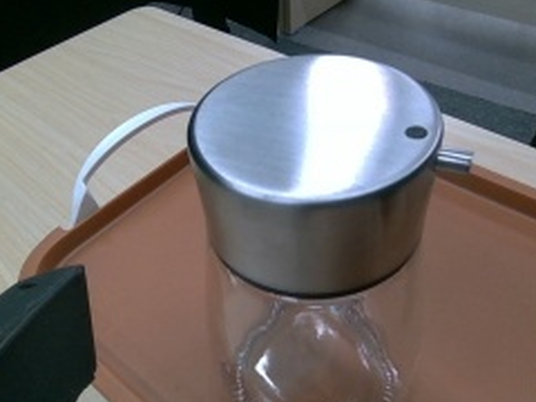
- Would a gripper nudging the white handle straight to the image's vertical midline push it right or left?
- right
- If the white handle got shoved toward the brushed steel lid, would it move to the right from the camera's view?
- yes
- A list sorted from nearest to farthest from the camera puts the white handle before the brushed steel lid. Is that order wrong or correct?
- wrong
- If a portrait-mode effect kept the foreground crisp and blurred the background, which of the white handle or the brushed steel lid would end up blurrier?
- the white handle
